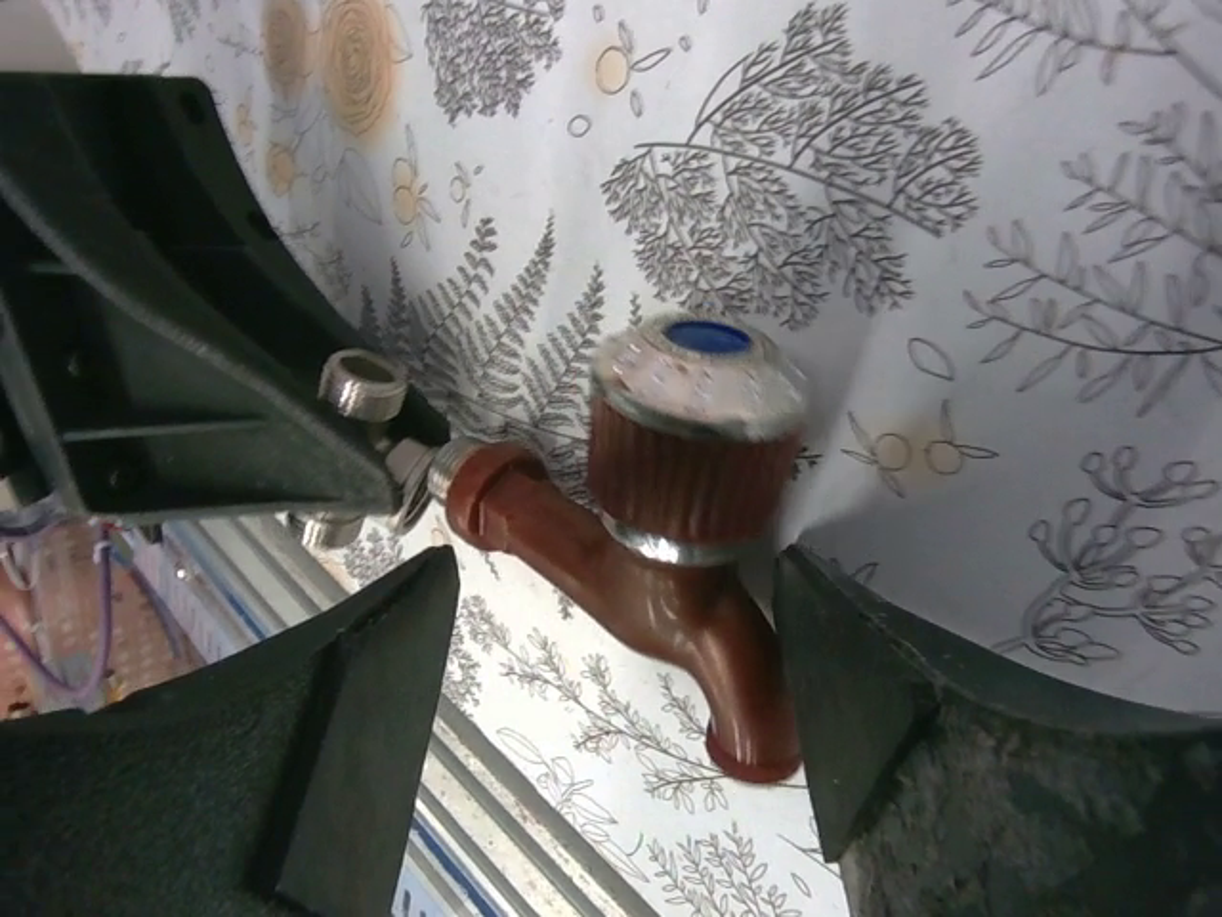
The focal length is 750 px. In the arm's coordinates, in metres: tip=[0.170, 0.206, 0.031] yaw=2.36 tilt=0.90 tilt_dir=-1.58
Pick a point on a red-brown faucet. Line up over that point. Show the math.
Red-brown faucet: pixel (697, 402)
Spot straight below the gripper: (614, 560)
Offset right in the image: about 0.026 m
Offset up in the image: about 0.037 m
Image right, in the arm's axes = (cos(yaw), sin(yaw)) = (cos(2.36), sin(2.36)) = (-0.710, 0.704)
Image up, in the arm's axes = (-sin(yaw), cos(yaw)) = (-0.704, -0.710)
Move = offset right * image right + offset up * image up = 0.026 * (-0.710, 0.704) + 0.037 * (-0.704, -0.710) = (-0.045, -0.008) m
Goal = tip + move = (0.170, 0.206) + (-0.045, -0.008) = (0.125, 0.198) m
Distance to move = sqrt((-0.045)^2 + (-0.008)^2) = 0.046 m
Lined up before the move (within 0.02 m)? 0.046 >= 0.02, so no
